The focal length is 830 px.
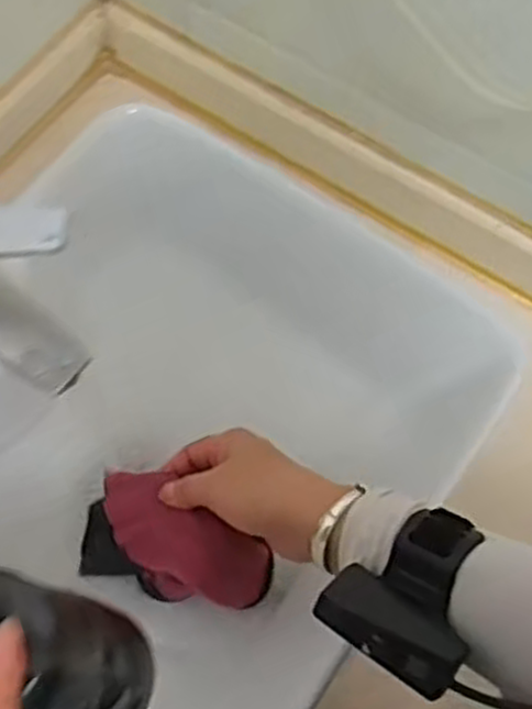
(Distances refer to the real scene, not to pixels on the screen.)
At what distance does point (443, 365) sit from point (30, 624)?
0.359 m

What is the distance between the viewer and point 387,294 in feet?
2.071

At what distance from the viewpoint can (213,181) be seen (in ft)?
2.125

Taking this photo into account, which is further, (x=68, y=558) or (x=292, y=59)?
(x=292, y=59)

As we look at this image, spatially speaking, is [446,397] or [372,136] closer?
[446,397]

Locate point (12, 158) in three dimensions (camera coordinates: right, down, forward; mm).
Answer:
(-245, -189, 781)

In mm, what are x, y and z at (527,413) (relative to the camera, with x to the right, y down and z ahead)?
(207, 49, 729)

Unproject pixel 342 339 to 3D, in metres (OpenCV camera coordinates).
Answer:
(0.054, -0.011, 0.646)

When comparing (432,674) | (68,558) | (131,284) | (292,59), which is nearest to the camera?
(432,674)

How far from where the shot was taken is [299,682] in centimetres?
59.2

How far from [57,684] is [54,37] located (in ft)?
1.961

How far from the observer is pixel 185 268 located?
66.5cm

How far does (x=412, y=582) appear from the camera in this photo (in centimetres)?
45.4

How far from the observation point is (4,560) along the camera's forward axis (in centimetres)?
58.0

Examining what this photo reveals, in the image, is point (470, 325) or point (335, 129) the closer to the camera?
point (470, 325)

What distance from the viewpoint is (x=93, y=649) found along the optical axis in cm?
38.1

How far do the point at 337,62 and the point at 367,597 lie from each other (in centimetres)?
46.1

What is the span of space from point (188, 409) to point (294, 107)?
0.298 metres

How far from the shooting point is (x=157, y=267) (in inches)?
26.25

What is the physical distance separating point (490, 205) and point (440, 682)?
1.415 feet

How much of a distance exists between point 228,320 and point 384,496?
0.761ft

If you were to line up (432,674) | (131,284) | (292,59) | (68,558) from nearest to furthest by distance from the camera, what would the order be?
(432,674) < (68,558) < (131,284) < (292,59)

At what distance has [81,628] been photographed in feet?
1.241
